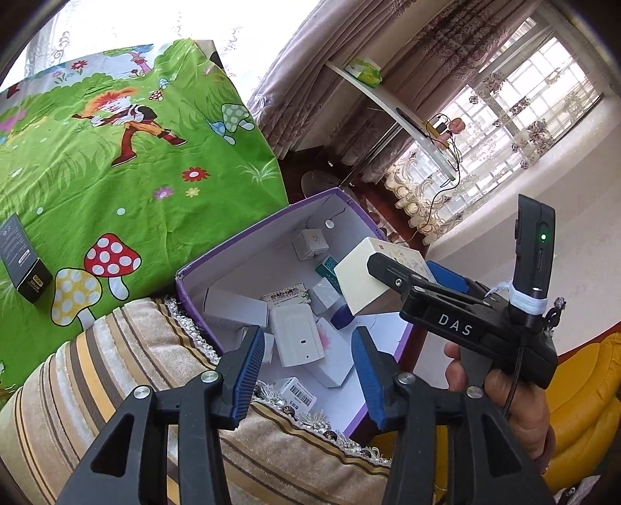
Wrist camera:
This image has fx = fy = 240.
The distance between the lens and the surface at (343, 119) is 135.4 cm.
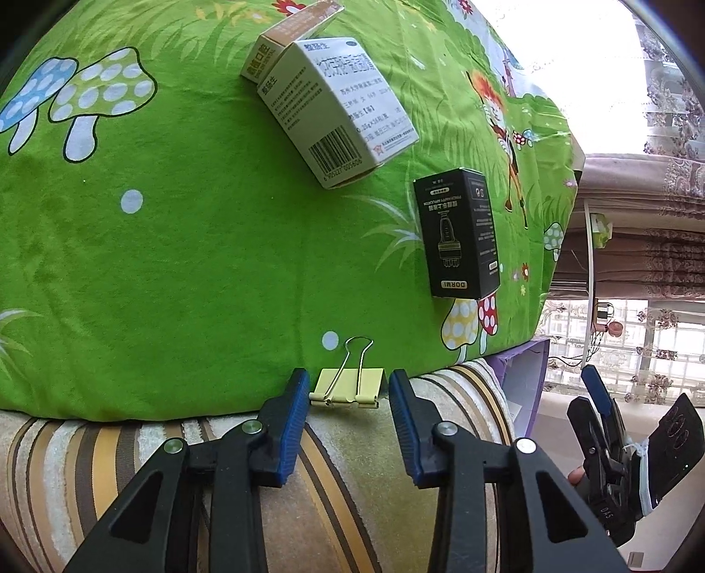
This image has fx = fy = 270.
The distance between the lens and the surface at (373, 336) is 15.4 cm.
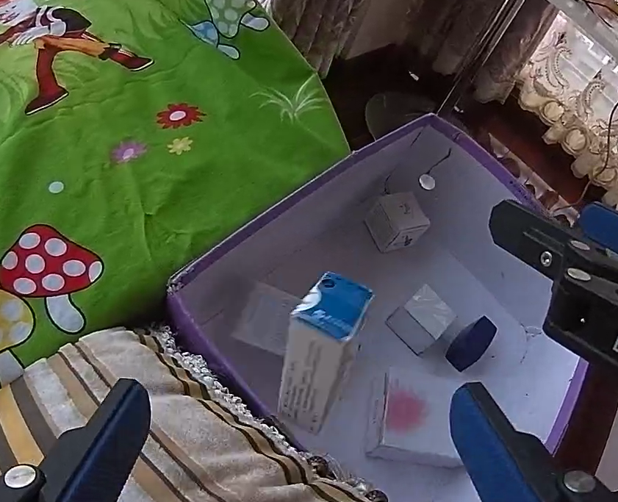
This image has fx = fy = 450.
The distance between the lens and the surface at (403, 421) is 32.0 cm.
